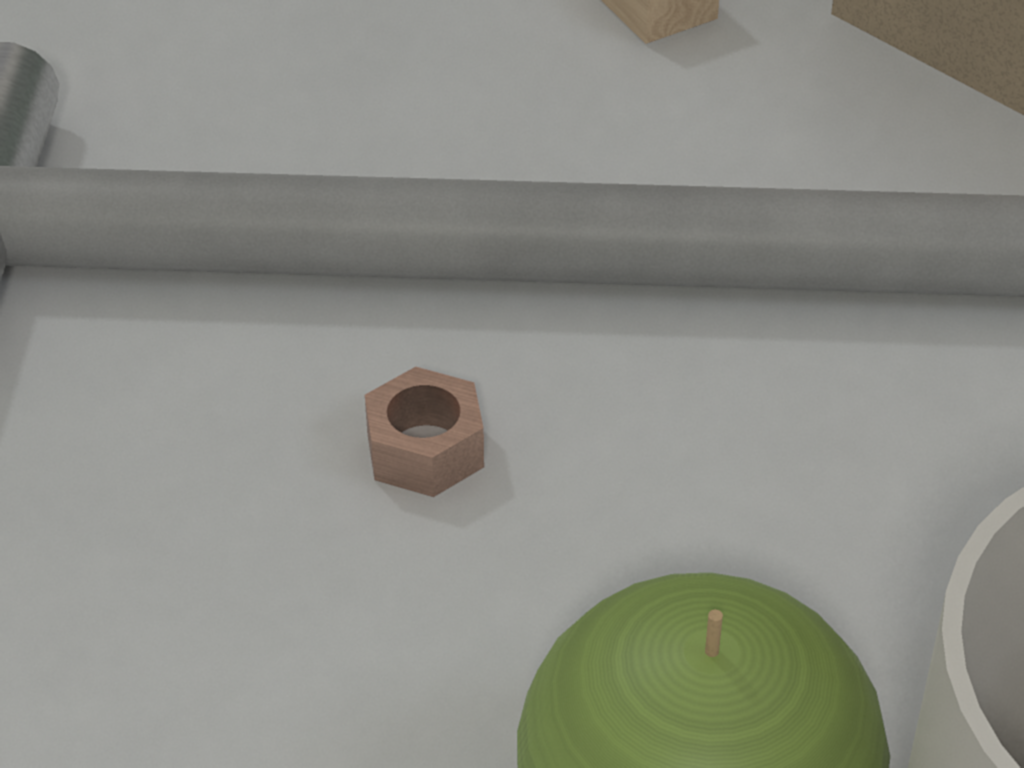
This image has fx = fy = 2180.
From this vantage point, how far off is the nut located at <424, 408>? A rough figure will do. Say it as you would aloud.
fifty-one centimetres
How far would I have to move to get from the nut located at <424, 408> to the spot at pixel <1010, 707> in a straight line? A rough figure will do. Say it as you would aloud.
sixteen centimetres
Which of the two, the spot at pixel <988, 603> or the spot at pixel <925, 408>, is further from the camera?
the spot at pixel <925, 408>
How far do you reckon the spot at pixel <891, 740> is from the spot at pixel <925, 408>? A rough figure will do. Say it as you would aloud.
ten centimetres
What depth would a depth sensor at the camera report for the spot at pixel <1010, 707>? A rough figure will do. Say it as you would aloud.
forty-one centimetres
Depth reading at the spot at pixel <891, 740>? A rough figure will do. Say it as you would aloud.
forty-five centimetres
